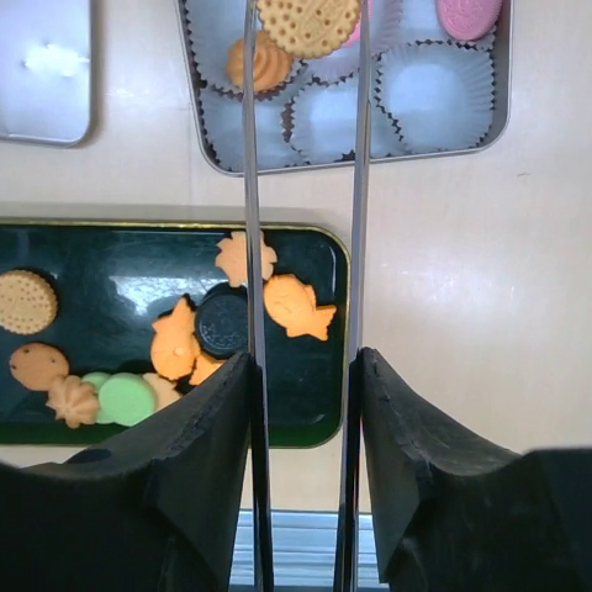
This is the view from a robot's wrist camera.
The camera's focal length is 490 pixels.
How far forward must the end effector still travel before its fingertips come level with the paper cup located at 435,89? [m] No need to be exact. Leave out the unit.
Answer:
0.21
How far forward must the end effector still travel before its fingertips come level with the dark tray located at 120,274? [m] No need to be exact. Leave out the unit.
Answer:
0.16
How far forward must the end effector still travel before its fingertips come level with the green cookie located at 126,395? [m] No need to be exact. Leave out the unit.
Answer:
0.10
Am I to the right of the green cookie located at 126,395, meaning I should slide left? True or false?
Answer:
true
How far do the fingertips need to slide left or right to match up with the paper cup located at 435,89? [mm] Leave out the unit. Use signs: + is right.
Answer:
76
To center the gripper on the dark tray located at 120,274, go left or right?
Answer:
left
